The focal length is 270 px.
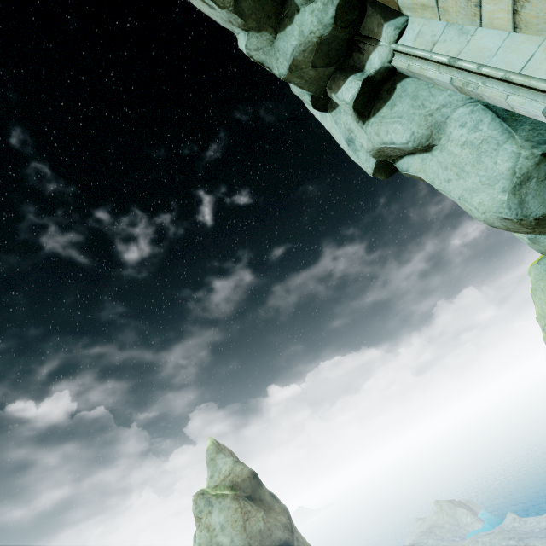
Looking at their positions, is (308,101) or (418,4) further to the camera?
(308,101)

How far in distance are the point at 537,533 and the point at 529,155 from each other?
71.1 meters

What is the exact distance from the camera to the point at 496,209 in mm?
4719

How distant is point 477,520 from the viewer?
65875mm

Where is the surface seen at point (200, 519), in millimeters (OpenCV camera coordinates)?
(-9084, 30759, 34000)

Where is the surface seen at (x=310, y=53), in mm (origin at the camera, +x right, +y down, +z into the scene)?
(786, -4652, 5781)

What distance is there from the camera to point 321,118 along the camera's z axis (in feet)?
29.6

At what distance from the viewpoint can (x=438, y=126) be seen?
519cm

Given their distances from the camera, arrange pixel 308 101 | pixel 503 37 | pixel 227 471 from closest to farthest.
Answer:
pixel 503 37, pixel 308 101, pixel 227 471

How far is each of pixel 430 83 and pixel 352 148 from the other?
10.1 ft

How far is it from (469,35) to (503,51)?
63 cm

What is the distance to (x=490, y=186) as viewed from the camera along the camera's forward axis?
4730 millimetres

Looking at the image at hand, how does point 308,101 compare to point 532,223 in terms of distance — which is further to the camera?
point 308,101

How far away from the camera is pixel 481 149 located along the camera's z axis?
15.5ft

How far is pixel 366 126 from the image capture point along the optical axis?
6418 millimetres

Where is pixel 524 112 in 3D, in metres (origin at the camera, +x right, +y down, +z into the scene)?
(3.44, -2.20, 3.73)

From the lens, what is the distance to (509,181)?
449 centimetres

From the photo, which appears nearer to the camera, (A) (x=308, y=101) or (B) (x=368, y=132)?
(B) (x=368, y=132)

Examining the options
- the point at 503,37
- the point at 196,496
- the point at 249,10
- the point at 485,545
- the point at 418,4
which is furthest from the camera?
the point at 485,545

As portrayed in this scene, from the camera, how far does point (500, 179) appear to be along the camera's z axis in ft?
15.0

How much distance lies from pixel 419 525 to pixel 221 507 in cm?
7572

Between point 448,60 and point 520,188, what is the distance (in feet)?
7.62

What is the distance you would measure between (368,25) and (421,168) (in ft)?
9.68
